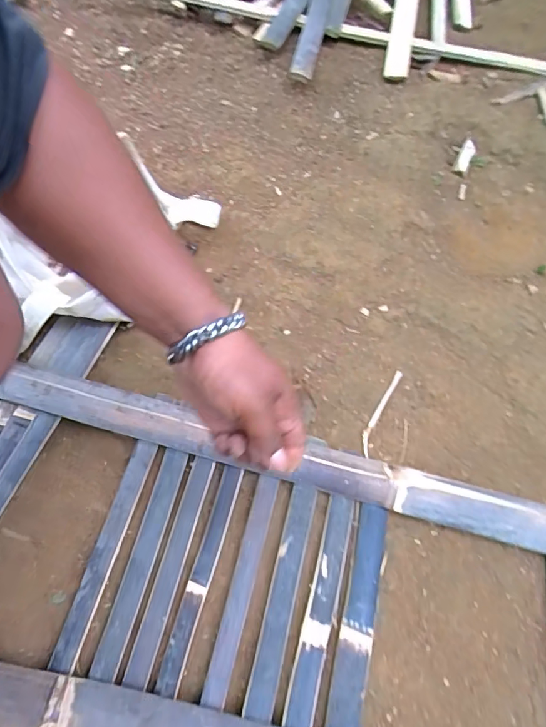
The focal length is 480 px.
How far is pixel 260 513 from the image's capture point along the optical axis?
53.8 cm

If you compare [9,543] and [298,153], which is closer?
[9,543]

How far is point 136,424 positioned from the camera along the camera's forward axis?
1.805 ft

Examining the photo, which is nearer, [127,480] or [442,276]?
[127,480]

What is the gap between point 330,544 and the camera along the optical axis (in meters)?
0.522

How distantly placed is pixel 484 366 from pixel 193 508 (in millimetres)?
424

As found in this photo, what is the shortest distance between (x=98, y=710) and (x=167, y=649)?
7.3 cm

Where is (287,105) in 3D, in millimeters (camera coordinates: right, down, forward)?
(26, -453, 835)

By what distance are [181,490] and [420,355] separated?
361 mm

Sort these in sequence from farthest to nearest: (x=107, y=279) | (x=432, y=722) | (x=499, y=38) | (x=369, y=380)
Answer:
(x=499, y=38), (x=369, y=380), (x=432, y=722), (x=107, y=279)

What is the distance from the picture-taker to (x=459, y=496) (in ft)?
1.781

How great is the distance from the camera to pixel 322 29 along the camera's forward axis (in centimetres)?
83.9

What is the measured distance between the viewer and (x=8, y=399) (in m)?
0.554

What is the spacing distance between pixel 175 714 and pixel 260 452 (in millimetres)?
276

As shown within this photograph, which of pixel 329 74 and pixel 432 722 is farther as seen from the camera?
pixel 329 74

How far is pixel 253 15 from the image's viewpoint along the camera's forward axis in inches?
35.04

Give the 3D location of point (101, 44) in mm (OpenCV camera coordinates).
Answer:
(-312, -581, 867)

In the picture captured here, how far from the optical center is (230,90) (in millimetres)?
826

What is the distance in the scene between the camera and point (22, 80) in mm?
258

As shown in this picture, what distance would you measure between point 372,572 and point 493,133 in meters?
0.747

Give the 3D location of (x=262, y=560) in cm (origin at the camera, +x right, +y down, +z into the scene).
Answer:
(-1.1, 21.5, 51.8)

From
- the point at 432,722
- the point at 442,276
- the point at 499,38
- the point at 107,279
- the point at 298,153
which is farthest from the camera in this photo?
the point at 499,38

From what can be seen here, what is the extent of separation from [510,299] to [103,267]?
597mm
